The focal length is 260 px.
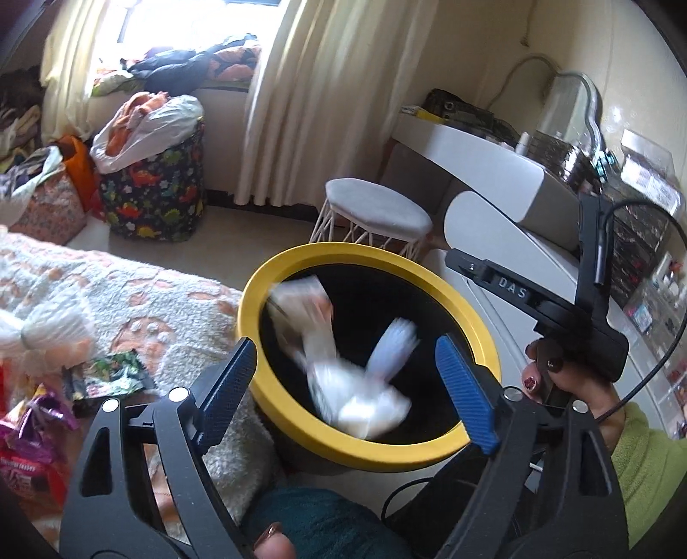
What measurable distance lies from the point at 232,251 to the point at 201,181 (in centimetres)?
37.0

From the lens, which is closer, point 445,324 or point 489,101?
point 445,324

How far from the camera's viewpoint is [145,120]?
0.61 meters

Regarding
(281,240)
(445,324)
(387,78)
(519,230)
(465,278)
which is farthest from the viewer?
(281,240)

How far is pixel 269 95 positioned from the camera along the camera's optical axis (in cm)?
87.7

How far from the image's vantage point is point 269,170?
1.10m

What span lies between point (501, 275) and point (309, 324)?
158 mm

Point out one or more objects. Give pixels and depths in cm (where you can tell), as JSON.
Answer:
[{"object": "dinosaur-print hamper", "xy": [155, 194], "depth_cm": 78.4}, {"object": "tied white plastic trash bag", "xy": [357, 383]}, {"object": "fluffy blanket", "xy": [129, 301], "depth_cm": 18.7}]

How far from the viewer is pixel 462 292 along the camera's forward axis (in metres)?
0.62

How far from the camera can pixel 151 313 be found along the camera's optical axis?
19.1 centimetres

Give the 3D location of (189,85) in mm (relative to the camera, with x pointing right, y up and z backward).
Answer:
(-709, 872, -834)

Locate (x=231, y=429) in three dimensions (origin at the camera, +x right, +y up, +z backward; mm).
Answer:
(-87, -121, -167)

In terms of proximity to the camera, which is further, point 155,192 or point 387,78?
point 387,78

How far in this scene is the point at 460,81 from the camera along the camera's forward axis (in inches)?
40.29

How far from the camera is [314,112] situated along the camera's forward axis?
3.282 feet

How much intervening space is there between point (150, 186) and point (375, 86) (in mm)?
993

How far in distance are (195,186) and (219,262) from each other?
352mm

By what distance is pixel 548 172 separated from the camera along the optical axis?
0.39 metres
